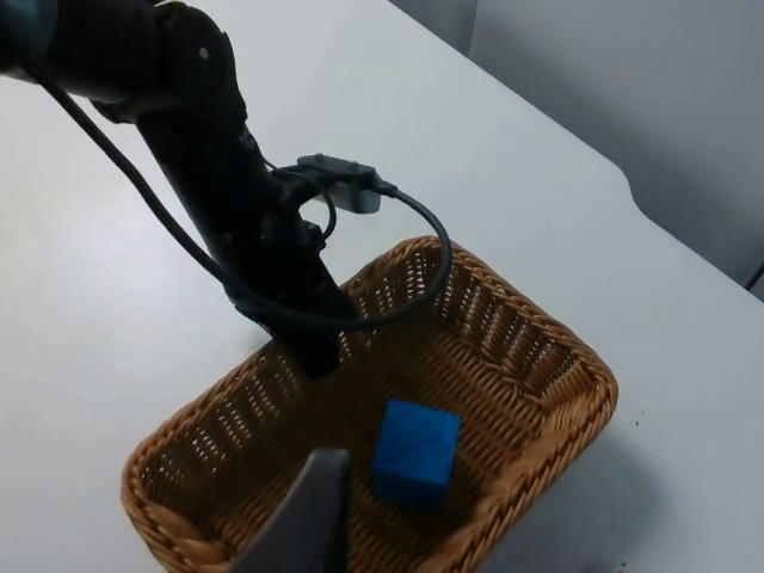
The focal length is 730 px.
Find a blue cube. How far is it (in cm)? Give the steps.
Pixel: (417, 454)
Edges: (403, 503), (427, 408)
Span in pixels = sqrt((427 - 403)^2 + (503 - 408)^2) = 98 px
Physical span ≈ 6.7 cm
Depth = focal length * physical span / span in pixels = 730 * 6.7 / 98 = 49.9 cm
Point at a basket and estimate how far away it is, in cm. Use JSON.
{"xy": [537, 336], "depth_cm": 52.4}
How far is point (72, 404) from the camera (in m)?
0.539
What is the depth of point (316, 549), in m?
0.084
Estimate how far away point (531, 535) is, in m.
0.502
